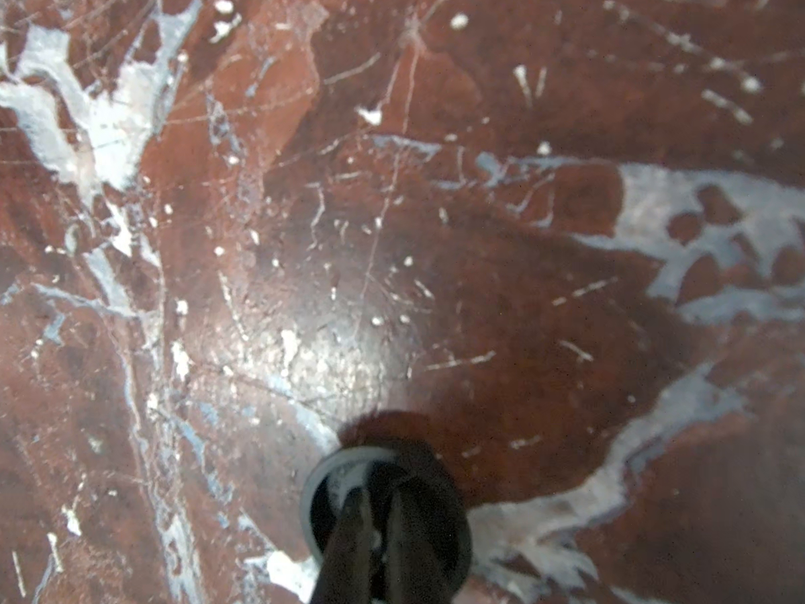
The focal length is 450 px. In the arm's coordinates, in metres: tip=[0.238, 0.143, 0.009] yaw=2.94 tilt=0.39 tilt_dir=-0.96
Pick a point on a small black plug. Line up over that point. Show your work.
Small black plug: pixel (442, 516)
Going straight down, the gripper lands at: (379, 504)
Gap right in the picture ≈ 0.013 m
Gap up in the picture ≈ 0.001 m
Picture right, in the arm's axes = (cos(yaw), sin(yaw)) = (cos(2.94), sin(2.94)) = (-0.980, 0.200)
Picture up, in the arm's axes = (-sin(yaw), cos(yaw)) = (-0.200, -0.980)
Move = gap right × picture right + gap up × picture up = 0.013 × (-0.980, 0.200) + 0.001 × (-0.200, -0.980) = (-0.013, 0.002) m
Target = tip + move = (0.238, 0.143) + (-0.013, 0.002) = (0.225, 0.145) m
Length of the move = √((-0.013)² + 0.002²) = 0.013 m
Lined up to begin with (within 0.02 m)? 0.013 < 0.02, so yes
